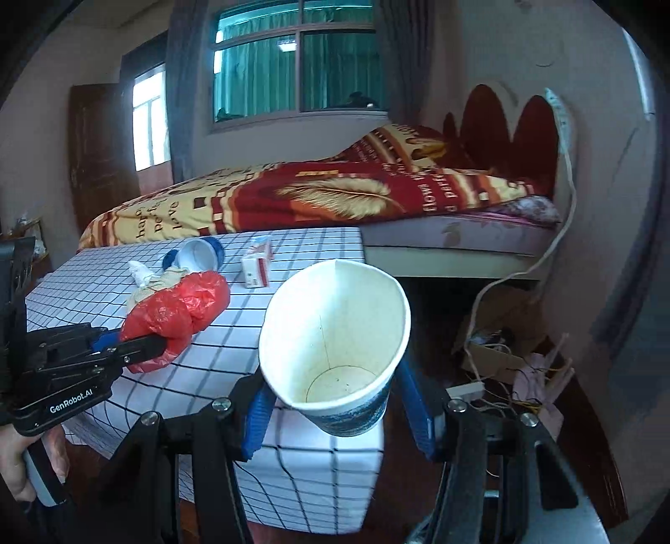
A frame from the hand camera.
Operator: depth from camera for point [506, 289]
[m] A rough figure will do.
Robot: 0.82 m
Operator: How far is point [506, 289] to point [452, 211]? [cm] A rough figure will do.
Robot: 42 cm
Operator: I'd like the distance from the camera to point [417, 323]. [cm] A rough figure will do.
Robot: 98 cm
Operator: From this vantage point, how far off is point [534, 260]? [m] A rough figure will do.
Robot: 0.71 m
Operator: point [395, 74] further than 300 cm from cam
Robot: no
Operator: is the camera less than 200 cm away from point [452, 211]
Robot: yes
